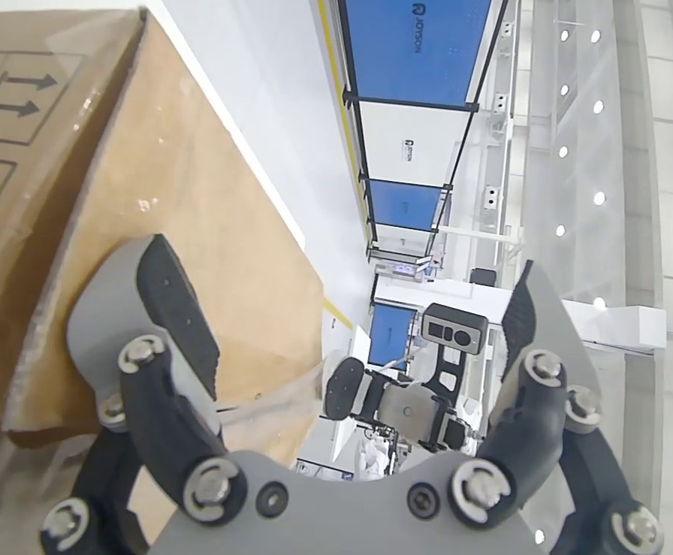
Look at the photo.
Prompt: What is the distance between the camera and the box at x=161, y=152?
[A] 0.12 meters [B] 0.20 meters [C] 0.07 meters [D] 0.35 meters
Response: A

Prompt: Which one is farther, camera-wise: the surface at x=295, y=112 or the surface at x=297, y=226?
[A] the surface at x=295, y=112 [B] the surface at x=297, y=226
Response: B

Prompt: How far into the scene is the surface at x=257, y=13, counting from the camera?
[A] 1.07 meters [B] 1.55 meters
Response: B

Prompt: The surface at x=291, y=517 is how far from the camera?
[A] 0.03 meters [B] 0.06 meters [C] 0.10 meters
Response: B

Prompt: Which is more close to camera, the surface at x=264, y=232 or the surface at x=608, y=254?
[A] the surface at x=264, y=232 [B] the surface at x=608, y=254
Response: A

